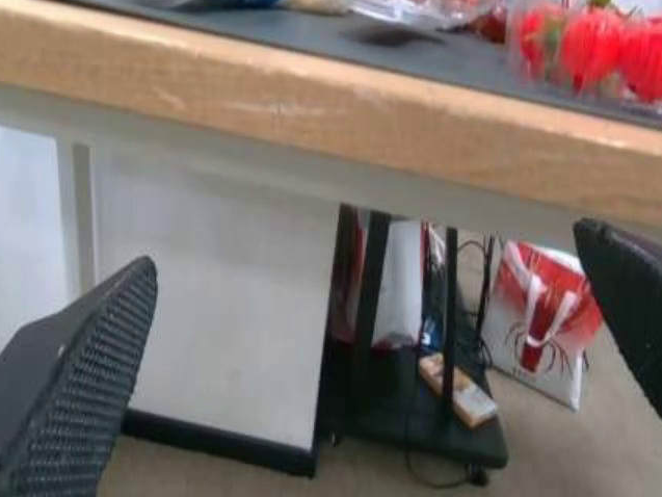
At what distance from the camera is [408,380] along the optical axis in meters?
1.196

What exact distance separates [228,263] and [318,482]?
38.5cm

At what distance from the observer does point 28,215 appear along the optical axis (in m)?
0.901

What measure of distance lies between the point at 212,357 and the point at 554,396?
0.927 meters

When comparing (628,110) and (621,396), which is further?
(621,396)

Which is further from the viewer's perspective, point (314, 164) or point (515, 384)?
point (515, 384)

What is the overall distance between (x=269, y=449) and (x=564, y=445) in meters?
0.722

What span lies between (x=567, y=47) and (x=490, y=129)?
6.9 centimetres

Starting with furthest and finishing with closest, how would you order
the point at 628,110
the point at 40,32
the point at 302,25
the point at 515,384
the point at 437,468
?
the point at 515,384 > the point at 437,468 > the point at 302,25 > the point at 628,110 > the point at 40,32

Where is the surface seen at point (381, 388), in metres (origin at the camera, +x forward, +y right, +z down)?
(1.161, 0.116, 0.237)

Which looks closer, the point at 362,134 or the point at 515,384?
the point at 362,134

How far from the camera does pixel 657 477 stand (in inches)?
48.03

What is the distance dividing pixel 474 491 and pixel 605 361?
29.17 inches

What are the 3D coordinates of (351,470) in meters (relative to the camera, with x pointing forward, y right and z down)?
(1.063, 0.043, 0.343)

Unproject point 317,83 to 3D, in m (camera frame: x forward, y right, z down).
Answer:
(0.169, -0.004, -0.042)

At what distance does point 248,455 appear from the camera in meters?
1.022

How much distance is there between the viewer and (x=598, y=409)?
1.384 metres

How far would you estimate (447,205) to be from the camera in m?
0.188

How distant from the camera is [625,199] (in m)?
0.171

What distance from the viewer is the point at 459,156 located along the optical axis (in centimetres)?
17.2

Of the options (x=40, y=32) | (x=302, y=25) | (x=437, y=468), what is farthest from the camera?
(x=437, y=468)

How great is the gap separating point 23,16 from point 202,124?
0.068 m

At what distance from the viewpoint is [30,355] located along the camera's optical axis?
0.084m
